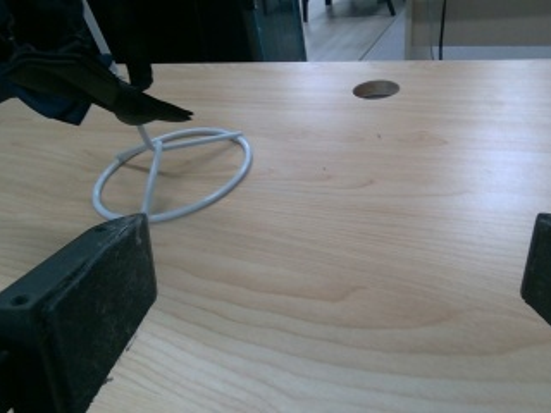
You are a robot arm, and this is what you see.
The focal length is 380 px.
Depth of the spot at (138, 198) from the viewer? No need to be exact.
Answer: It's 12 in away.
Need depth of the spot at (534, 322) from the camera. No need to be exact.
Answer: It's about 7 in away.
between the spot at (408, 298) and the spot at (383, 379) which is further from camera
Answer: The spot at (408, 298) is deeper.
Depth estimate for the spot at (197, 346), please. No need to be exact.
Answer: 8 in from the camera.
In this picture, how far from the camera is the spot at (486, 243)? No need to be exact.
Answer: Around 8 in.
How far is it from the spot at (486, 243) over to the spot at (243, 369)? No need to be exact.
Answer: Somewhere around 6 in.
